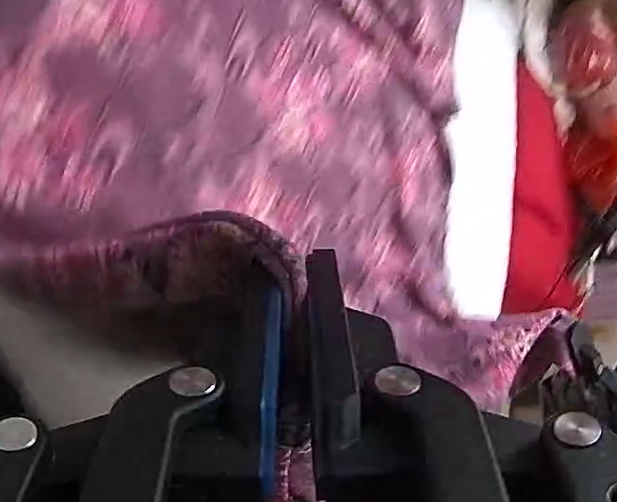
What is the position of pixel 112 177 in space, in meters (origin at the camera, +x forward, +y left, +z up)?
(0.203, 0.072, 0.025)

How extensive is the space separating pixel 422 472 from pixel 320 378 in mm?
24

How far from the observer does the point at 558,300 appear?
3.708ft

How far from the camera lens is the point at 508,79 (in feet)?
2.612

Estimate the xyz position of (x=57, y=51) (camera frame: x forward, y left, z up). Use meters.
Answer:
(0.177, 0.087, 0.065)

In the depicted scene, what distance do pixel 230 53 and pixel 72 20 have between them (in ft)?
0.282

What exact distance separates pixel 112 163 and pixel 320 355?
0.141 metres

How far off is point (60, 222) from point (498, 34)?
0.749 metres

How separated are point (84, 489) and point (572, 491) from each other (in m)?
0.058

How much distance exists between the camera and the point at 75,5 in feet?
0.592

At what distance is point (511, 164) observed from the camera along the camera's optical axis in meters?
0.784

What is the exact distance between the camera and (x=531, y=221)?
95.0 cm

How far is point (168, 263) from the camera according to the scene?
0.125m

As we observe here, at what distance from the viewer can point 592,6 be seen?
3.210 ft

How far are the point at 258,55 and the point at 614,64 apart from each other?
953mm

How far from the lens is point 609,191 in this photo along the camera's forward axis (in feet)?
3.608

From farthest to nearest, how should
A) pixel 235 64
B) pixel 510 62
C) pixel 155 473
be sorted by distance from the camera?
1. pixel 510 62
2. pixel 235 64
3. pixel 155 473

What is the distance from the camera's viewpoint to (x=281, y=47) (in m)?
0.280

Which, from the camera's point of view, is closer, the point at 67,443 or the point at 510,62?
the point at 67,443

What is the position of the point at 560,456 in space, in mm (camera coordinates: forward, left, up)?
(68, -32, -28)

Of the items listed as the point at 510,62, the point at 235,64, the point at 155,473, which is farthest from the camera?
the point at 510,62

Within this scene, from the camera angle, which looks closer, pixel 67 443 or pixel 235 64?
pixel 67 443

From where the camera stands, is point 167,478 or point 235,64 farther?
point 235,64
